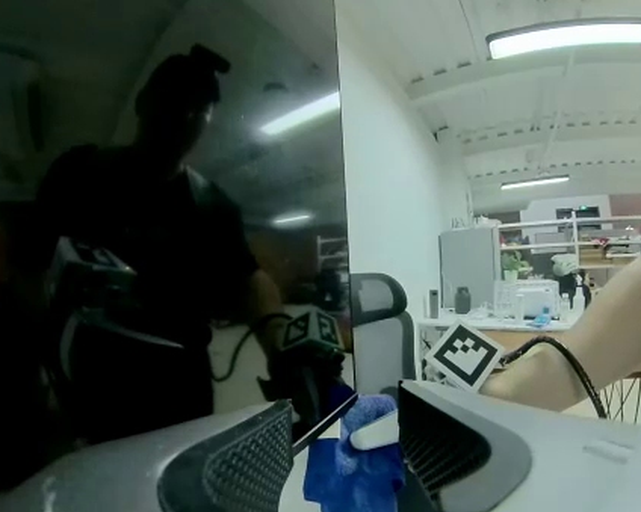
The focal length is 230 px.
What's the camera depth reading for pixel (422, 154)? That's 1.93 m.
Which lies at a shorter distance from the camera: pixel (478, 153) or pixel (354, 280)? Should be pixel (354, 280).
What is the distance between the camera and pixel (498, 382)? Somewhere near 0.17 m.
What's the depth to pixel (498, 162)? Looks like 3.12 m.
